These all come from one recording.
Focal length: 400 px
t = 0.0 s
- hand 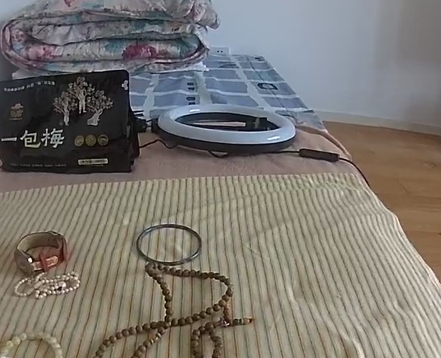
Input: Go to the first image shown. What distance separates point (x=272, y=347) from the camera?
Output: Seen from the camera, point (x=272, y=347) lies at a depth of 29.9 cm.
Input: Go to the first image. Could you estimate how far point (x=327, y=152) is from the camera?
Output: Seen from the camera, point (x=327, y=152) lies at a depth of 66.1 cm.
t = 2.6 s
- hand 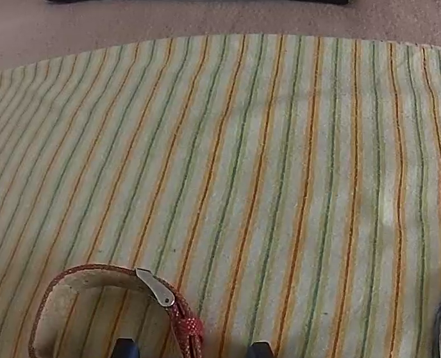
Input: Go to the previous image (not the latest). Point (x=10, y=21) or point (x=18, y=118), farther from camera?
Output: Of point (x=10, y=21) and point (x=18, y=118), the camera is farther from point (x=10, y=21).
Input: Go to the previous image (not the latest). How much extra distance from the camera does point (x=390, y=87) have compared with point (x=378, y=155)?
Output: The extra depth of point (x=390, y=87) over point (x=378, y=155) is 24.2 cm.
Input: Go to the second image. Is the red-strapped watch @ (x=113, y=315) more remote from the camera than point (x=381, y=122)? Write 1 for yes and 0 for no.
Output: 0
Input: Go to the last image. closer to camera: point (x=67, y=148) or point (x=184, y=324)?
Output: Out of point (x=67, y=148) and point (x=184, y=324), closest to the camera is point (x=184, y=324).
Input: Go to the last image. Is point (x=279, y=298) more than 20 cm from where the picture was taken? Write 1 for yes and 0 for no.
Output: 0
